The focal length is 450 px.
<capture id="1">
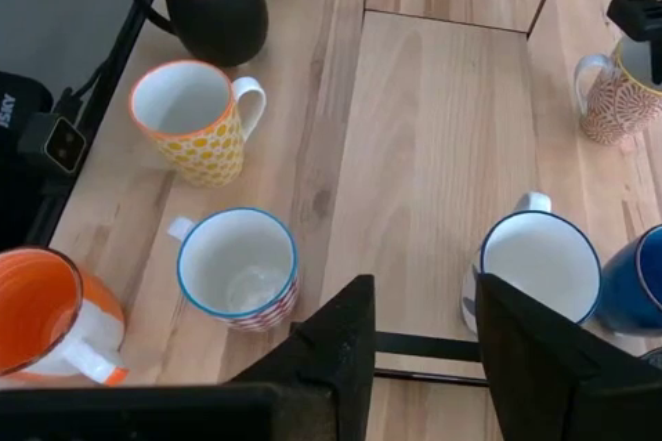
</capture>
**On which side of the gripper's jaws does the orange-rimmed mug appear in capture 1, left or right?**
left

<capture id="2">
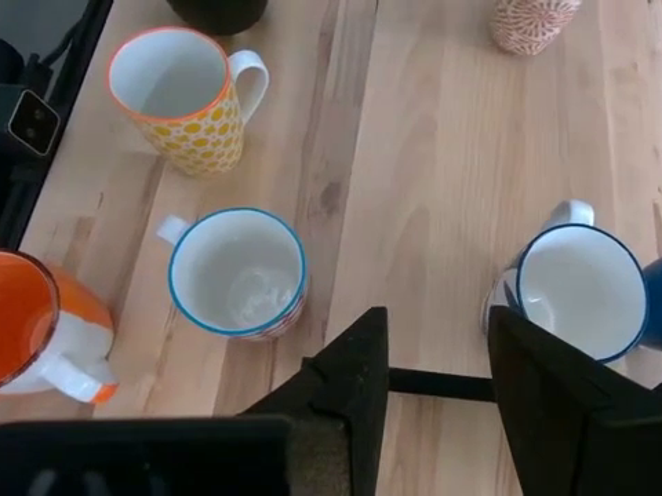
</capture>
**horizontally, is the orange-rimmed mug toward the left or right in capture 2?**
left

